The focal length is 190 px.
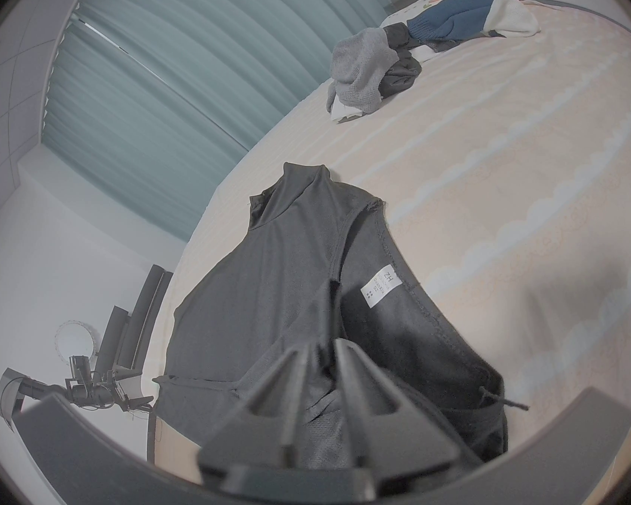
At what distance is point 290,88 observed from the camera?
3.724 feet

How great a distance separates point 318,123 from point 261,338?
0.52 meters

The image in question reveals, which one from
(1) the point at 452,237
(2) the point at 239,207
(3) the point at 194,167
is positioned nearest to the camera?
(1) the point at 452,237

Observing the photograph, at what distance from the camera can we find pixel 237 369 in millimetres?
205

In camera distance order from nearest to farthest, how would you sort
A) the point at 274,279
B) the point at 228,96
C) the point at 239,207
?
the point at 274,279 → the point at 239,207 → the point at 228,96

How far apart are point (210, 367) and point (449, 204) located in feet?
1.18

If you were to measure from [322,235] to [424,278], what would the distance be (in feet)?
0.38

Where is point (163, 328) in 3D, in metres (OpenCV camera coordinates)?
(-0.544, 0.278, 0.558)

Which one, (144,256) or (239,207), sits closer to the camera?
(239,207)

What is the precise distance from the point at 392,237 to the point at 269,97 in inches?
62.67

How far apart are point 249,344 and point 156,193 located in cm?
242.8

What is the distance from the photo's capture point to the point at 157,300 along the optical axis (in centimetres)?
173.5

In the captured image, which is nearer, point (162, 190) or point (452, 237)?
point (452, 237)

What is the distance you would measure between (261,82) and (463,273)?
5.477 feet

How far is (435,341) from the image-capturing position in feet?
0.32

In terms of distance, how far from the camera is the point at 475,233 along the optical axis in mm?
109

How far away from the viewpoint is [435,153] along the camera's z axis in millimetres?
162

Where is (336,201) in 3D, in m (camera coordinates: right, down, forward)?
(0.022, -0.054, 0.200)

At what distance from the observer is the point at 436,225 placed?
13.3 cm

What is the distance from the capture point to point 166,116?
3.840ft

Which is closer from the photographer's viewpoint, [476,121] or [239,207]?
[476,121]

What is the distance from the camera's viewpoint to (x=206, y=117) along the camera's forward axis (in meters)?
1.25

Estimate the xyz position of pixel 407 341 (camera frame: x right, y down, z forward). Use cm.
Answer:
(5.8, 5.6, 10.9)
